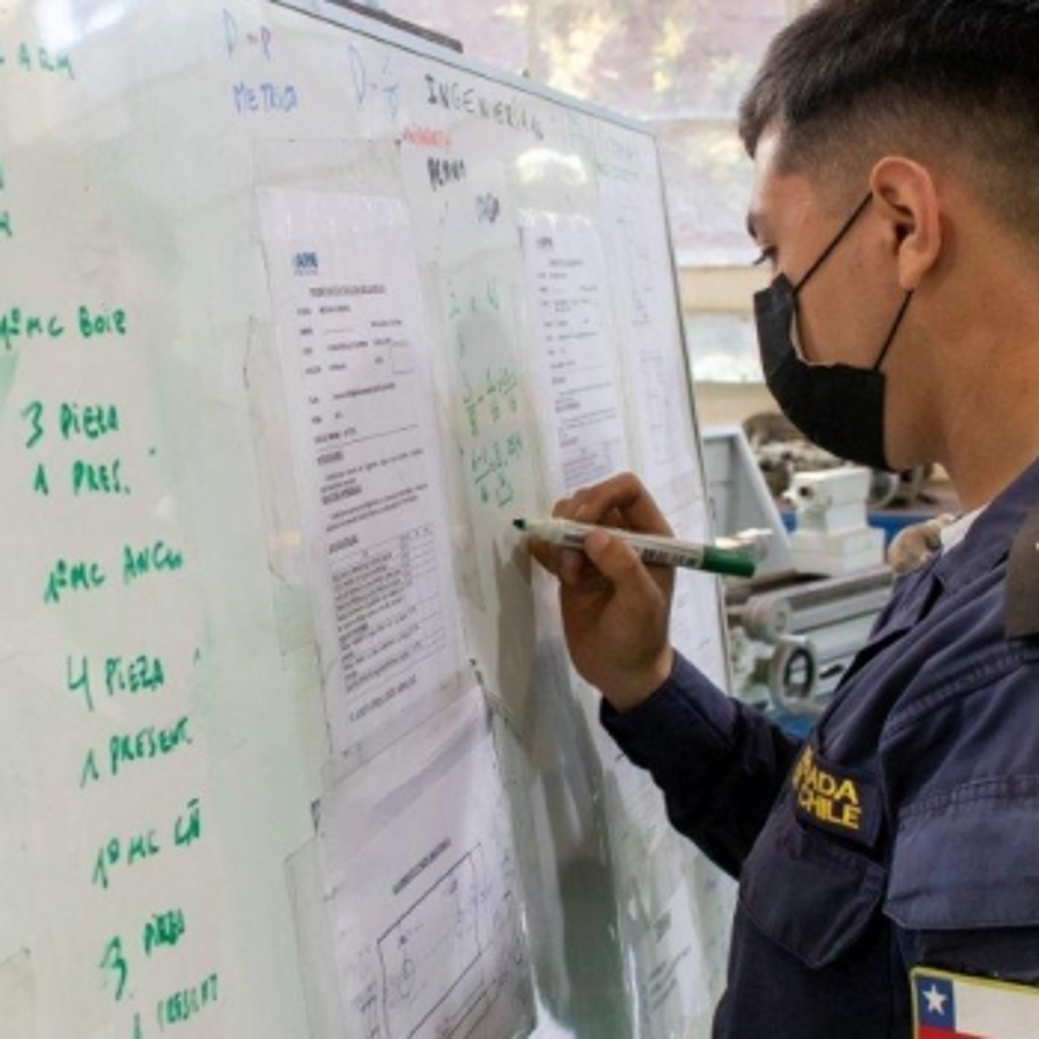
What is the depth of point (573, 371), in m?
1.523
